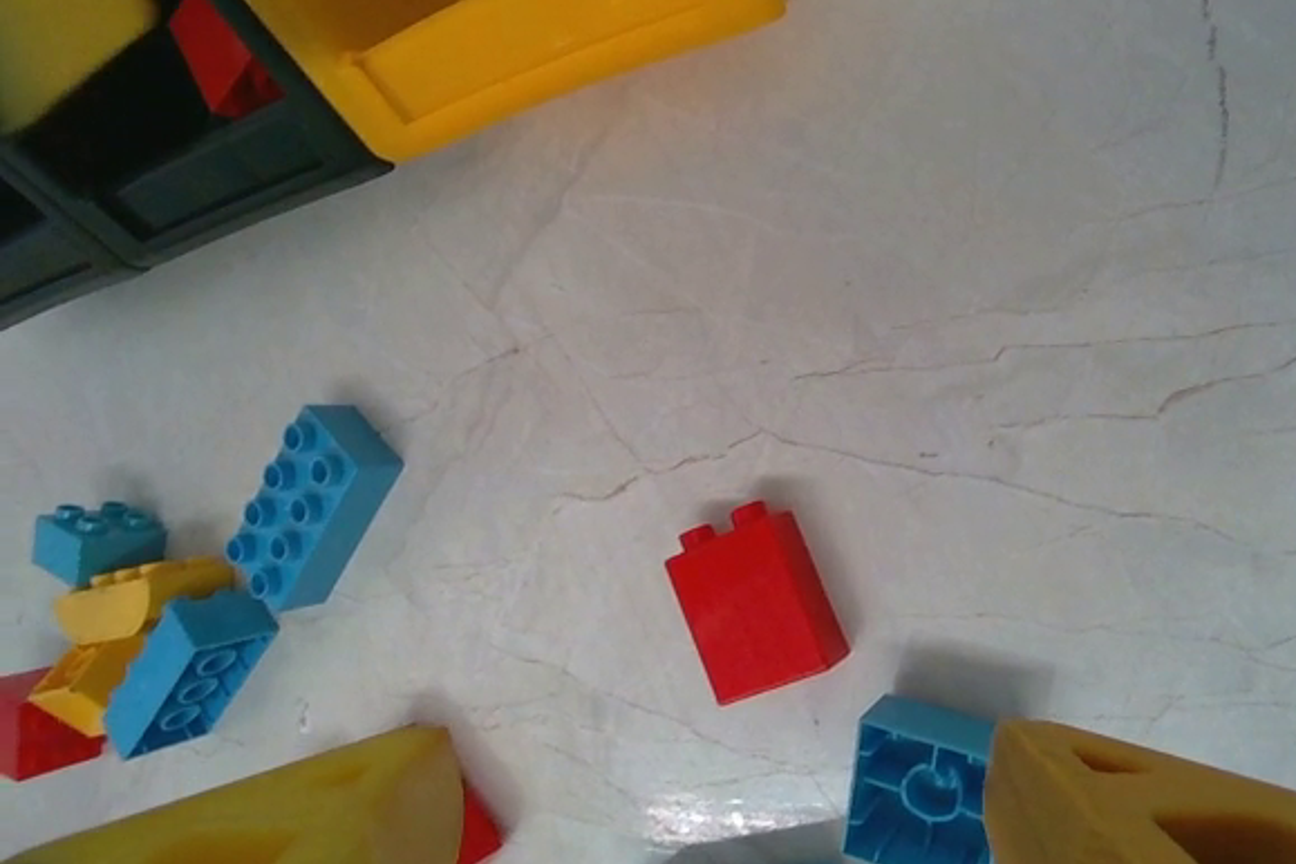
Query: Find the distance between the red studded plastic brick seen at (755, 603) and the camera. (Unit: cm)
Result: Around 20.9 centimetres
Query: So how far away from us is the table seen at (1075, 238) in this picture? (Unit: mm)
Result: Around 188 millimetres
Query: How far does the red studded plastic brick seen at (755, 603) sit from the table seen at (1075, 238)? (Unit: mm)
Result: Around 108 millimetres
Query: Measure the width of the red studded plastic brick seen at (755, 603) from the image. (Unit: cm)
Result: Around 3.4 centimetres
